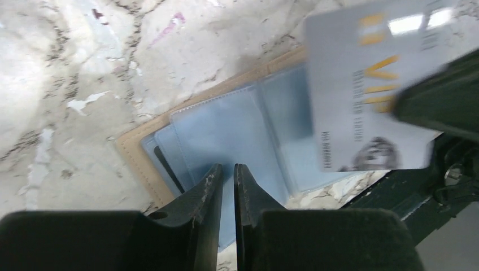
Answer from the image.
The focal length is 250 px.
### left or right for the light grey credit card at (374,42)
Right.

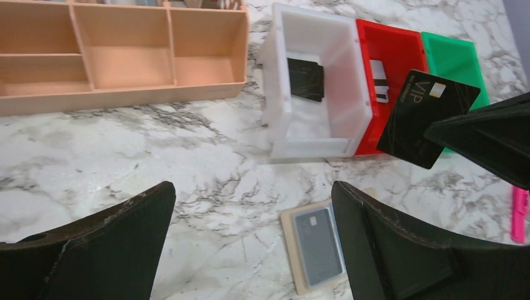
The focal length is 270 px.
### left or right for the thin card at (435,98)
Right.

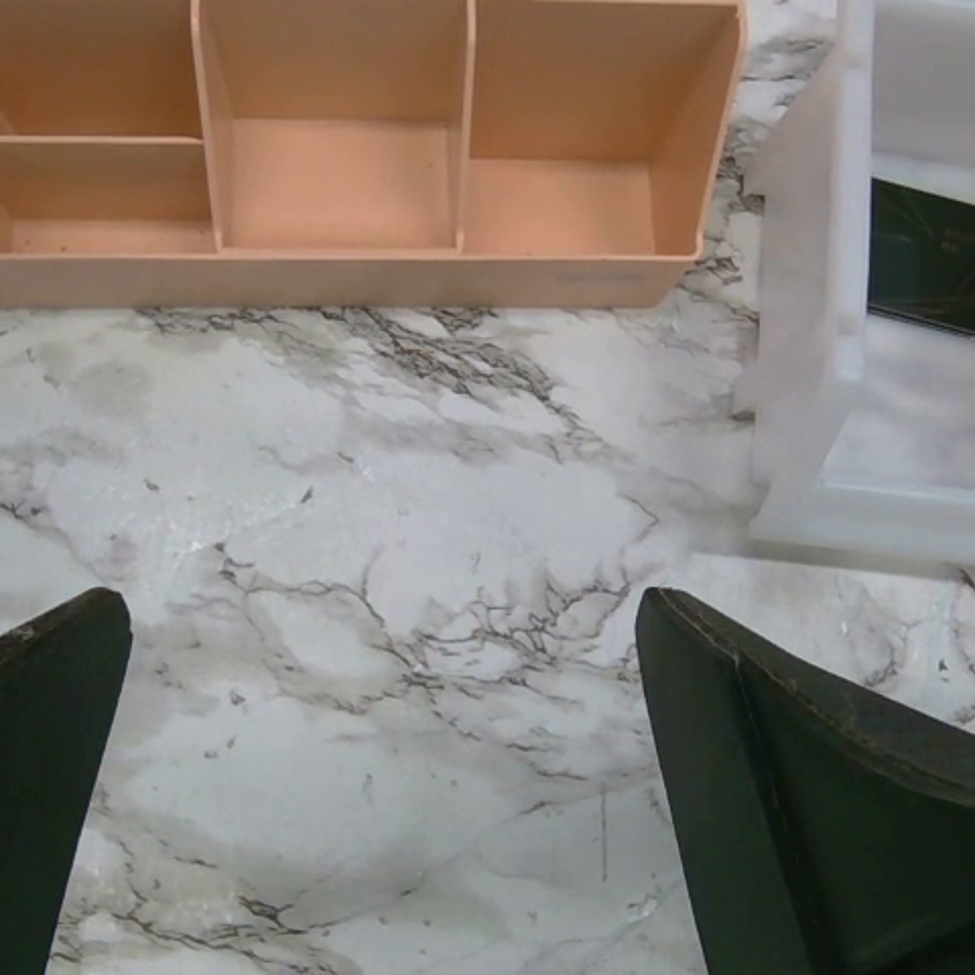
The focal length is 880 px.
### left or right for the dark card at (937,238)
Right.

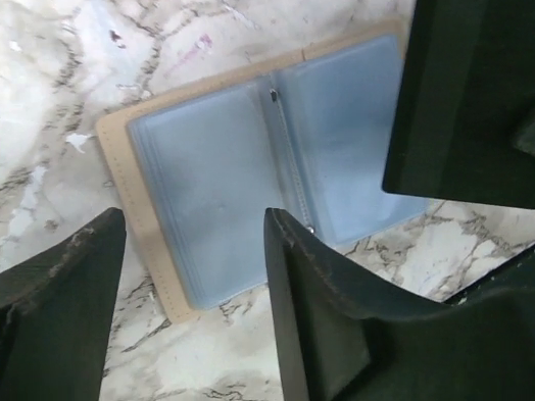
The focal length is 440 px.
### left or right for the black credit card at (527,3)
Right.

